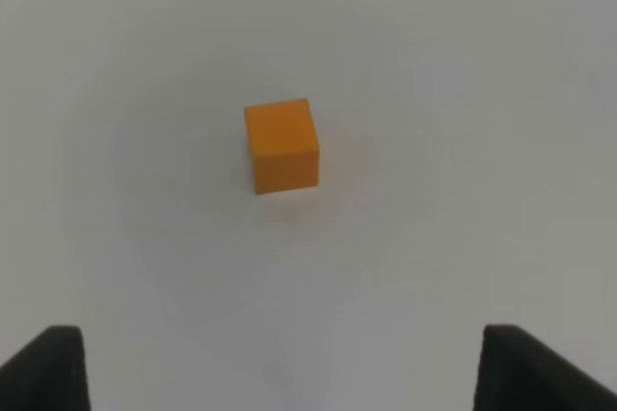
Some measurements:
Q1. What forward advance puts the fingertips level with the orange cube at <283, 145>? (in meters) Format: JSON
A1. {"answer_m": 0.250}

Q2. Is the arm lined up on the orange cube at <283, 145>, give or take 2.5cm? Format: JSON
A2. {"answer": false}

